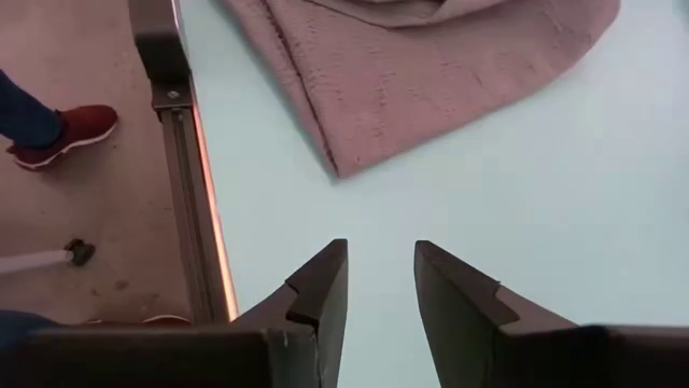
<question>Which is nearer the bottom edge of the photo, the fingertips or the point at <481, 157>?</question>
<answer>the fingertips</answer>
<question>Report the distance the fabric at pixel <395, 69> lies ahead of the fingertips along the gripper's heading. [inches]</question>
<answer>roughly 9.2 inches</answer>
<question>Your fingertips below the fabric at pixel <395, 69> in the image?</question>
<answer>yes</answer>
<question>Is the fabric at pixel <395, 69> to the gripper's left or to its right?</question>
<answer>right</answer>
